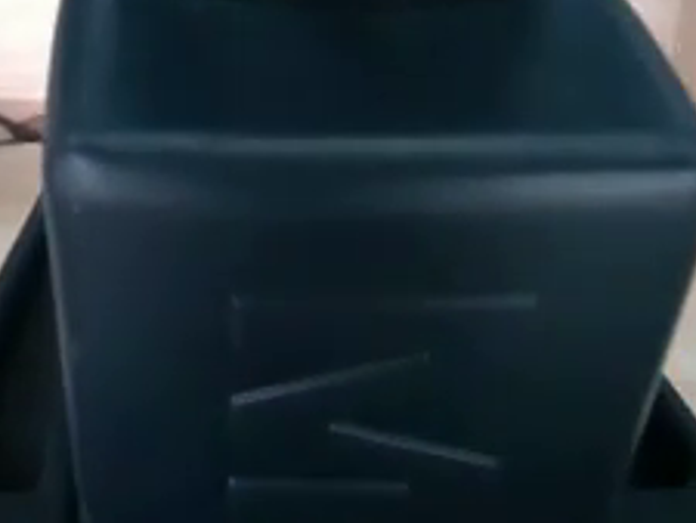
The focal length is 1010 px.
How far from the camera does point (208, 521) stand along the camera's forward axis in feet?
0.231

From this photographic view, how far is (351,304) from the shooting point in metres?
0.061

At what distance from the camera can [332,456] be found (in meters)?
0.068

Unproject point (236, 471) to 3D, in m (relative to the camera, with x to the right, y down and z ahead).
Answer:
(-0.008, 0.014, 0.068)

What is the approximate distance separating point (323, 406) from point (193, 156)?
20 mm

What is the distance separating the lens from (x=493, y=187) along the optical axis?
58 mm

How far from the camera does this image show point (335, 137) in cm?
5.7

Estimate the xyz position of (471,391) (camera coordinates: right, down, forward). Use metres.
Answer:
(0.008, 0.008, 0.066)

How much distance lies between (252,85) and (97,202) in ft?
0.039

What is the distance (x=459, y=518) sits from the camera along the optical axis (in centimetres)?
7.2

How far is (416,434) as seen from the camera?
0.068 meters

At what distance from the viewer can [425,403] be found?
66mm

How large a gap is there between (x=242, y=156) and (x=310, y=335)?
0.042 feet

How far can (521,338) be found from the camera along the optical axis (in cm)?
6.4

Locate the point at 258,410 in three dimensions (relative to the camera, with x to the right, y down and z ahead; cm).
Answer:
(-0.6, 1.0, 6.5)
